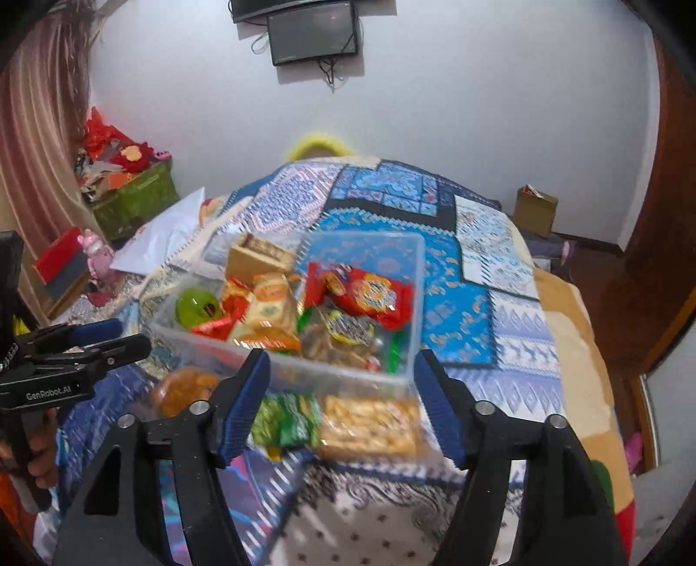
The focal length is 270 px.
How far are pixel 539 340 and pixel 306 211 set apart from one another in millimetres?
404

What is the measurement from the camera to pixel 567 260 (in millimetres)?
884

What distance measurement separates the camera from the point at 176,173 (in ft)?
4.577

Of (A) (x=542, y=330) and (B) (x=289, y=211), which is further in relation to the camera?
(B) (x=289, y=211)

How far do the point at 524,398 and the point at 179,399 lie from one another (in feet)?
0.990

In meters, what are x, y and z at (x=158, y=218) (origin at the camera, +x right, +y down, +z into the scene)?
(-0.686, -0.266, 0.829)

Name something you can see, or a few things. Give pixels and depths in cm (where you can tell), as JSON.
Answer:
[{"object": "green crate", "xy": [134, 204], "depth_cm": 112.2}, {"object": "cardboard box", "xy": [535, 209], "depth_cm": 92.2}, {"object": "green round tub", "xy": [197, 307], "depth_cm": 25.1}, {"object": "clear plastic bin", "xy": [418, 278]}, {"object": "green packet", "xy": [287, 418], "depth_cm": 18.1}]

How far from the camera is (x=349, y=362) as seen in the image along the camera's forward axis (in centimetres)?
21.2

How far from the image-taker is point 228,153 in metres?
1.293

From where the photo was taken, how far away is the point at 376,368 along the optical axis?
0.209 metres

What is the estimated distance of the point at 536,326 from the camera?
0.811 ft

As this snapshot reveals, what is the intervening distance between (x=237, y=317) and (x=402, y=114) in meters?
1.227

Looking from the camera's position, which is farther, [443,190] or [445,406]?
[443,190]

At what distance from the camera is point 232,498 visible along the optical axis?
5.89 inches

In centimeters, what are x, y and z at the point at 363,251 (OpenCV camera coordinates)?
(2.7, -4.3, 31.3)

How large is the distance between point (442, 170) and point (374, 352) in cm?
127.9

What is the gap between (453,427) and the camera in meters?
0.069

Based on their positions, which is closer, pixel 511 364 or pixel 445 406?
pixel 445 406
